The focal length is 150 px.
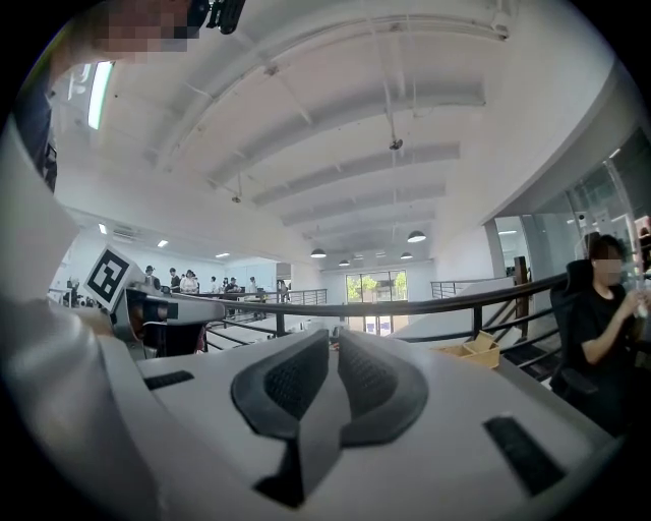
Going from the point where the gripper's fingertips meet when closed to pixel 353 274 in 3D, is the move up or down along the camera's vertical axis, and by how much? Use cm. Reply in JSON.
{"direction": "down", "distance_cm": 83.0}

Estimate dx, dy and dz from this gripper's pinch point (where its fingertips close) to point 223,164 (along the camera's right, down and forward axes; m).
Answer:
(-2.342, -2.037, 2.546)

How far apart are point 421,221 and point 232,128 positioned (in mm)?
6096

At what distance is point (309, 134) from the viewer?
7.159 feet

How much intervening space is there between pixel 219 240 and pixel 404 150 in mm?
4865

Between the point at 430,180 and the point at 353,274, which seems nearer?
the point at 430,180

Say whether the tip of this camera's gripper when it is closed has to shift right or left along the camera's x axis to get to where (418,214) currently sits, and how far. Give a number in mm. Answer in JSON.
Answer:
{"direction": "right", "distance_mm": 3277}

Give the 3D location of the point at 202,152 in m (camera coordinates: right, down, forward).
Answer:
(-2.532, -2.041, 2.159)

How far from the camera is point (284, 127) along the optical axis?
84.68 inches

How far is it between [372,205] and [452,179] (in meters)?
2.418

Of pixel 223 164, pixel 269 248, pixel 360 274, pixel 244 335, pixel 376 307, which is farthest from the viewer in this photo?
pixel 360 274

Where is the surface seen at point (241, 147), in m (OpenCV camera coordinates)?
(-1.733, -2.099, 2.362)

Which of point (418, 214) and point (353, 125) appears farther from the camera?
point (418, 214)

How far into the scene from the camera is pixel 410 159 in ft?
9.420

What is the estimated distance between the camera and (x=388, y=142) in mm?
2587

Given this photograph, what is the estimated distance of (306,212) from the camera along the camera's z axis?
17.925 feet

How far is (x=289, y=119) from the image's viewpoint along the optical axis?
200.9cm

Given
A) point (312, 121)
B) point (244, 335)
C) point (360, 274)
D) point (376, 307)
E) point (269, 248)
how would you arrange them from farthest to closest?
point (360, 274), point (269, 248), point (244, 335), point (312, 121), point (376, 307)

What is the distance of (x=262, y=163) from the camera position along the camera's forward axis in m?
2.947

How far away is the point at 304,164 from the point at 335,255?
4566 millimetres

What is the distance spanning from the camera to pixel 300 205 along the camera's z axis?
4.871m

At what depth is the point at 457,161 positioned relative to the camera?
2645 millimetres

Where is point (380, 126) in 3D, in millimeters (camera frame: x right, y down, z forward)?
(891, -2304, 2203)

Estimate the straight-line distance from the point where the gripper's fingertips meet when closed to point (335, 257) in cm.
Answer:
705.7

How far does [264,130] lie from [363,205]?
3.495m

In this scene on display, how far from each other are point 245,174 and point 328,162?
6.533 feet
